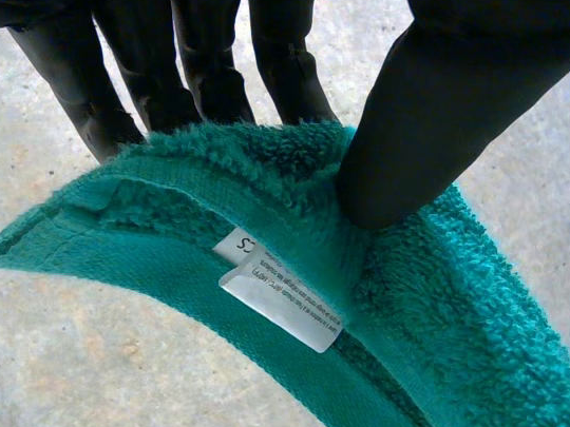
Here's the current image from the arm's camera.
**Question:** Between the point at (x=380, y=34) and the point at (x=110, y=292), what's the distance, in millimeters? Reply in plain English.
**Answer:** The estimated distance from the point at (x=110, y=292) to the point at (x=380, y=34) is 735 mm.

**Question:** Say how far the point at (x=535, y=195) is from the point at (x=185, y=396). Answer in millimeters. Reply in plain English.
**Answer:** The segment joining the point at (x=535, y=195) and the point at (x=185, y=396) has a length of 813 mm.

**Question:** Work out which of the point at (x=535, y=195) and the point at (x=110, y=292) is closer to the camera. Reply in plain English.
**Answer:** The nearer to the camera, of the point at (x=535, y=195) and the point at (x=110, y=292), is the point at (x=110, y=292).

